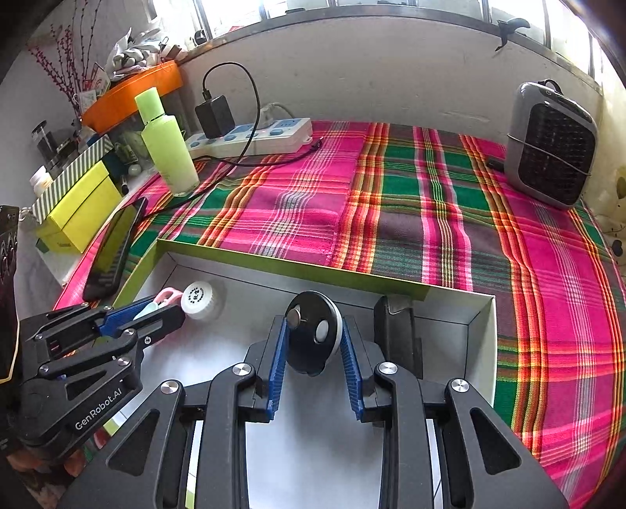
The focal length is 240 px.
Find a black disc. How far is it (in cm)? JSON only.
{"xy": [312, 332], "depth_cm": 10.6}
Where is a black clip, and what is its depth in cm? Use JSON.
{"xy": [398, 337], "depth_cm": 10.4}
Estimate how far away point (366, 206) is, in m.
0.204
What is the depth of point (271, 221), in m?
0.212
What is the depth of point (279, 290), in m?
0.162
